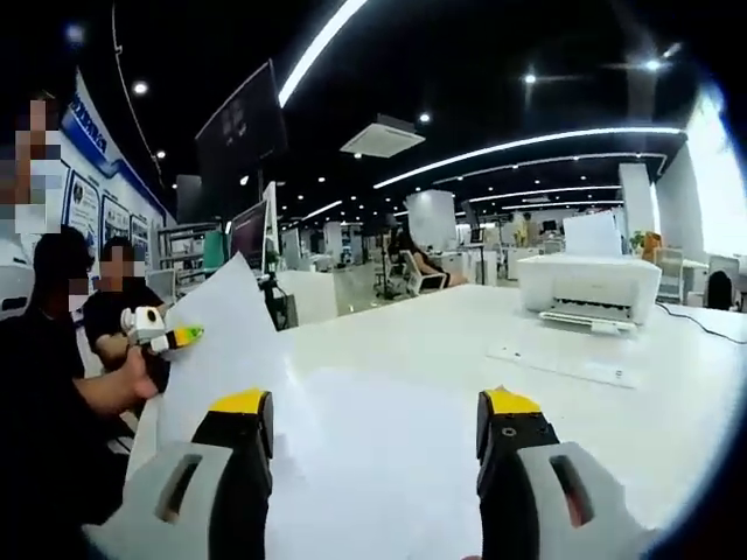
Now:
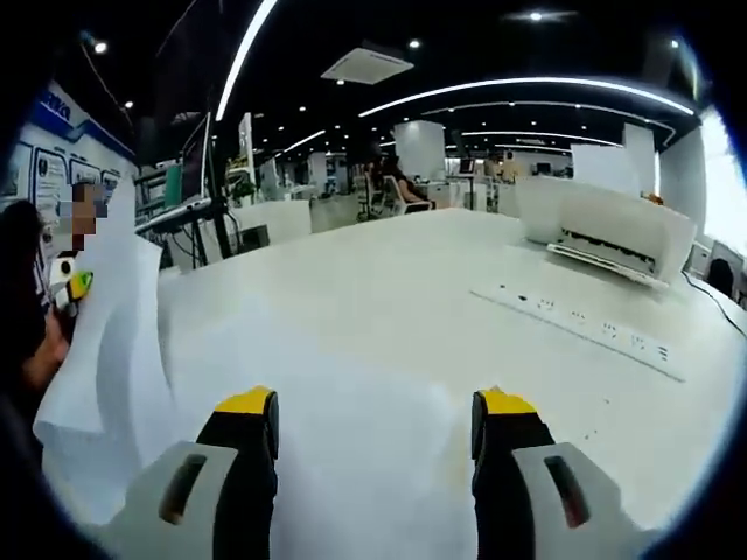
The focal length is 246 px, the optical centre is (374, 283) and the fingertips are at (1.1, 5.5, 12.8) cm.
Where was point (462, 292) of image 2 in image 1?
[471, 354]
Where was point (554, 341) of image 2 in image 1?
[549, 382]
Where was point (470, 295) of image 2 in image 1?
[478, 356]
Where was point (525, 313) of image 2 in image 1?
[522, 364]
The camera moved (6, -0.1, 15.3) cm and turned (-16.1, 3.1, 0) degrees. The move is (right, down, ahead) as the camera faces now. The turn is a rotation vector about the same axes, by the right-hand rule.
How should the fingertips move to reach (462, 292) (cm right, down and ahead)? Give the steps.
Same point in image 1: (471, 354)
Lens distortion: too large to triangulate
Depth by eye ≈ 27.5 cm
Right of the camera ≈ 10.4 cm
Down from the camera ≈ 1.1 cm
From the fingertips = (right, down, depth) − fingertips = (10.4, 1.1, 27.5) − (1.1, 5.5, 12.8) = (9.3, -4.4, 14.7) cm
Between the fingers? no
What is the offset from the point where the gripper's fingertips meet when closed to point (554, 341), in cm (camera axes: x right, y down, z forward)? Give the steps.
Same point in image 1: (549, 382)
Lens distortion: too large to triangulate
Depth by eye ≈ 17.3 cm
Right of the camera ≈ 16.3 cm
Down from the camera ≈ 5.2 cm
From the fingertips = (right, down, depth) − fingertips = (16.3, 5.2, 17.3) − (1.1, 5.5, 12.8) = (15.2, -0.3, 4.5) cm
Between the fingers? no
